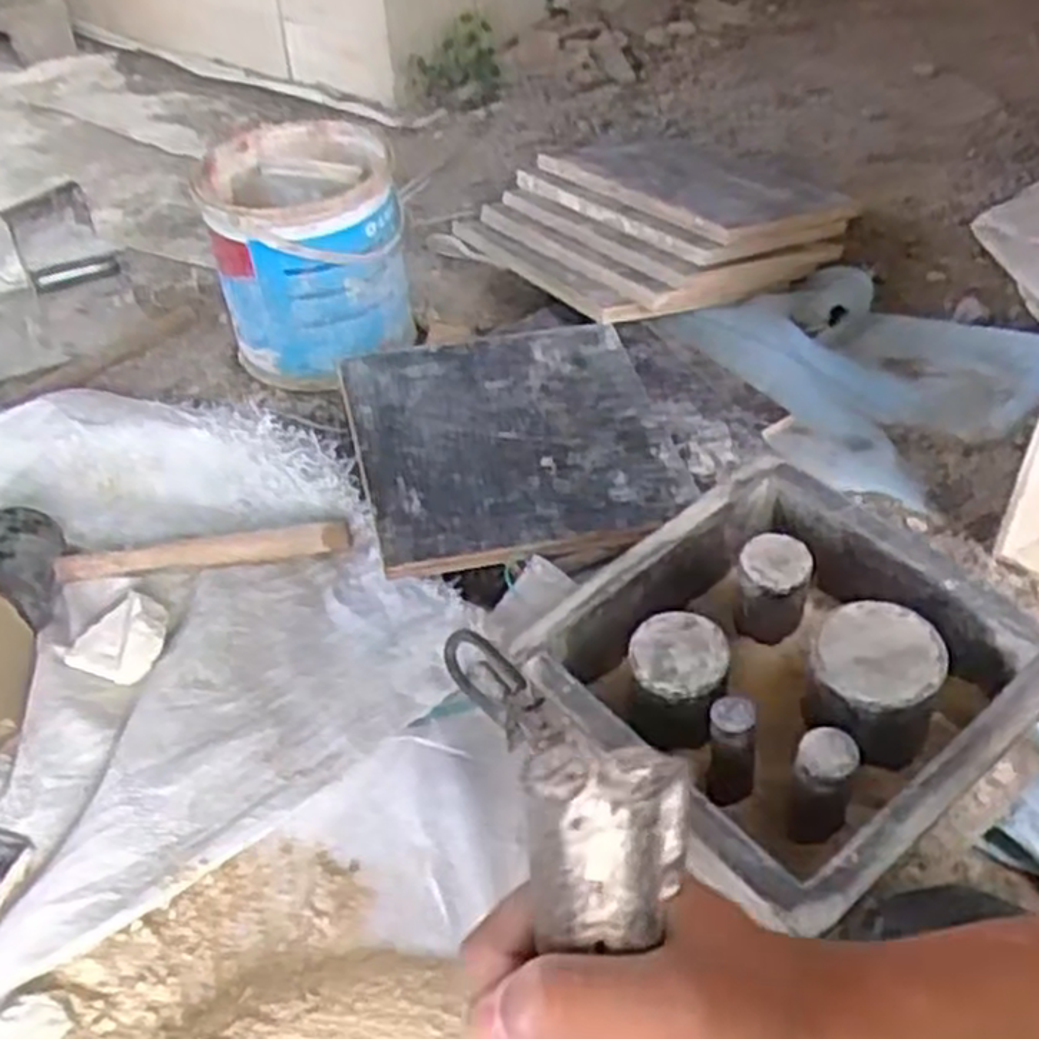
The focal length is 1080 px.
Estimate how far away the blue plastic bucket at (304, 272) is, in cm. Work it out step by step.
Edge pixels: (306, 120), (306, 392)
Physical size: about 24.7 cm
Size in pixels = 392 - 120 = 272 px
Depth = focal length * physical size / size in pixels = 1080 * 24.7 / 272 = 98.1 cm
